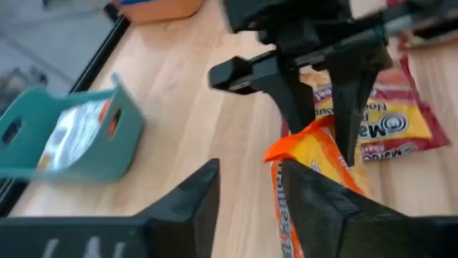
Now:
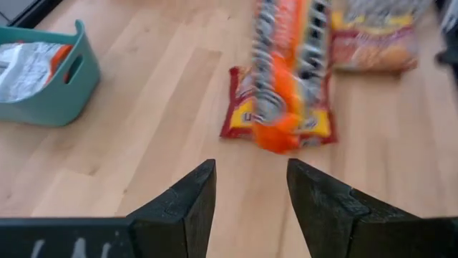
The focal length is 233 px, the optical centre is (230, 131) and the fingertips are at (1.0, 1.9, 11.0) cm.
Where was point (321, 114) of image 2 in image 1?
[411, 110]
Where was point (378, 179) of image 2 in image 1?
out of view
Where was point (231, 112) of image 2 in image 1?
[285, 133]
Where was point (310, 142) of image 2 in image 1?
[404, 151]
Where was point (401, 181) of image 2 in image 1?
out of view
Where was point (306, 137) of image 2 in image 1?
[397, 143]
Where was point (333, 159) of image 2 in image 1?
[444, 167]
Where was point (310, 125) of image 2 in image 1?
[398, 127]
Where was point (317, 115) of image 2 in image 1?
[405, 113]
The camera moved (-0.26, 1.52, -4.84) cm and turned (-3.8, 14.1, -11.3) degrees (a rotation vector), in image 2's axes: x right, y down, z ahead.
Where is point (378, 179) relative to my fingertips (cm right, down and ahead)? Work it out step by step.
Same point in image 1: out of view, so can't triangulate
Depth ≈ 28.4 cm
Right of the camera ≈ 18.2 cm
Down from the camera ≈ 5.9 cm
From the fingertips = (right, down, depth) - fingertips = (18.2, 5.9, 28.4) - (1.0, 1.9, 11.0) = (17.2, 4.0, 17.4) cm
Between the fingers? no
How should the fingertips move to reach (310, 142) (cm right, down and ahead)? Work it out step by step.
Same point in image 1: (404, 151)
Lens distortion: small
Corrected for the turn = (404, 151) rotated by (3.8, -14.1, 11.3) degrees = (322, 158)
Shift in y = 158 - 142 = 16 px
Pixels from centre = 158 - 131 = 27 px
Depth = (focal length * move down - pixels from centre * move ahead) / shift = (233 * 1.52 - 27 * (-4.84)) / 16 = (354.16 - (-130.68)) / 16 = 484.84 / 16 = 30.3 cm
Right of the camera = (x - centre x) * depth / focal length = (310 - 230) * 30.3 / 233 = 10.4 cm
Down from the camera = (y - centre y) * depth / focal length = (142 - 131) * 30.3 / 233 = 1.4 cm
From the fingertips = (right, down, depth) - fingertips = (10.4, 1.4, 30.3) - (1.0, 1.9, 11.0) = (9.4, -0.5, 19.3) cm
Between the fingers? no
